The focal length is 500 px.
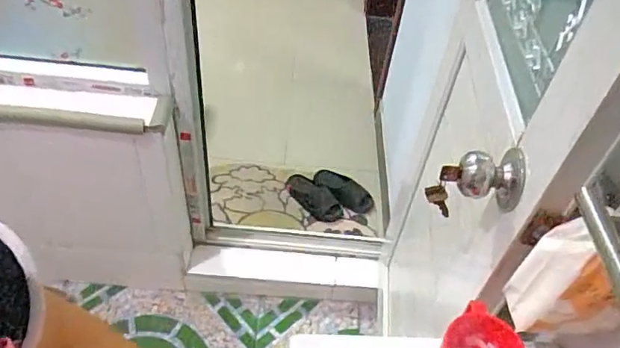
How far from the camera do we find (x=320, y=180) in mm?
1854

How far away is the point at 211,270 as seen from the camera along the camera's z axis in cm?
142.6

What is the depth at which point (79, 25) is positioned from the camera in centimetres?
105.2

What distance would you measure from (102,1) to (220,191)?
0.898m

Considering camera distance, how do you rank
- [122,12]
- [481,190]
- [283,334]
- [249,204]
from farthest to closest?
[249,204] → [283,334] → [122,12] → [481,190]

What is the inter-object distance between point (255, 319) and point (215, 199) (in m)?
0.525

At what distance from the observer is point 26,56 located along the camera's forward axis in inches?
42.88

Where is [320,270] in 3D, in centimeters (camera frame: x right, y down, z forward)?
(2.9, 28.1, 144.1)

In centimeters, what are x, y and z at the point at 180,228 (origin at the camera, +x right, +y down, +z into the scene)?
(-36.6, 15.3, 139.9)

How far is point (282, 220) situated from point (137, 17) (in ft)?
3.066

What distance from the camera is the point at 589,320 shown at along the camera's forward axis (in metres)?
0.464

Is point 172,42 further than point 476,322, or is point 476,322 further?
point 172,42

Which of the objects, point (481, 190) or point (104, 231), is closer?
point (481, 190)

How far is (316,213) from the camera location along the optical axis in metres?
1.797

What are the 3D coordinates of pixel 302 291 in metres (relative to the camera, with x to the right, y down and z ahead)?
(-0.021, 0.342, 1.443)

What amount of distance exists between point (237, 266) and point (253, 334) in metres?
0.195

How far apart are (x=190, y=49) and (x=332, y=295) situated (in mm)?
780

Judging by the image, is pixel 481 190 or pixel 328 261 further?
pixel 328 261

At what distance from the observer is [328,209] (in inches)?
70.85

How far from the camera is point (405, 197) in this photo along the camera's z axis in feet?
4.724

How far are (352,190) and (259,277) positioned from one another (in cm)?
55.7

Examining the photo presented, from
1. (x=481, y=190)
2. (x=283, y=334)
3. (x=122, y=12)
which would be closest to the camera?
(x=481, y=190)

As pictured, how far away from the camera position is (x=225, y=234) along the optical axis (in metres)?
1.469
